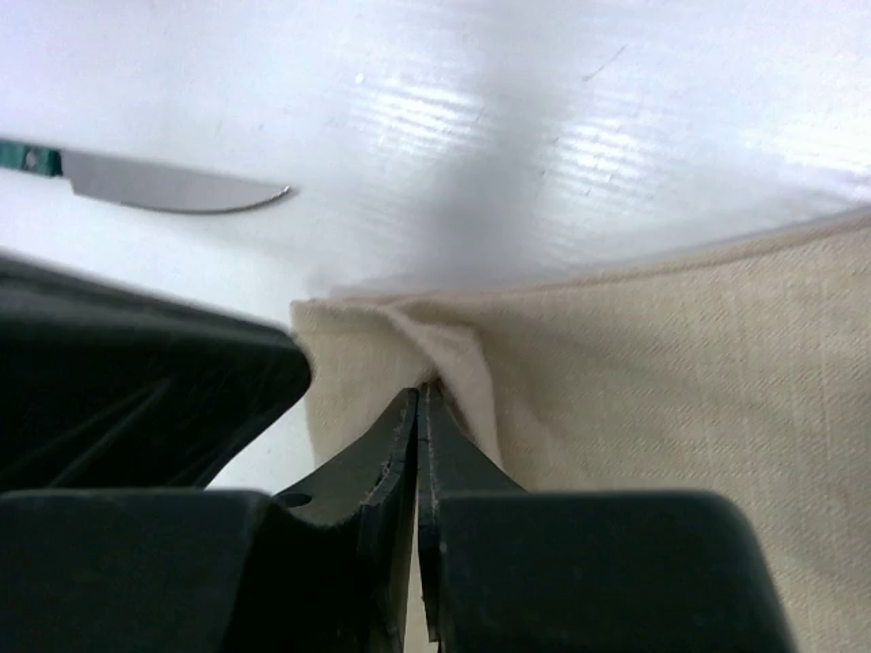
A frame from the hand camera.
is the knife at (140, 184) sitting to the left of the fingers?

Yep.

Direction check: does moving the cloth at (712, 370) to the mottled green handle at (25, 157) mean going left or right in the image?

Left.

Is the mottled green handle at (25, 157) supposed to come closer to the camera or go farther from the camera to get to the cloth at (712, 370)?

Closer.

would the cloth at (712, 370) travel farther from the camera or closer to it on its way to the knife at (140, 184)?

Farther.

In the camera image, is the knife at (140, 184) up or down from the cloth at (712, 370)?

Up.

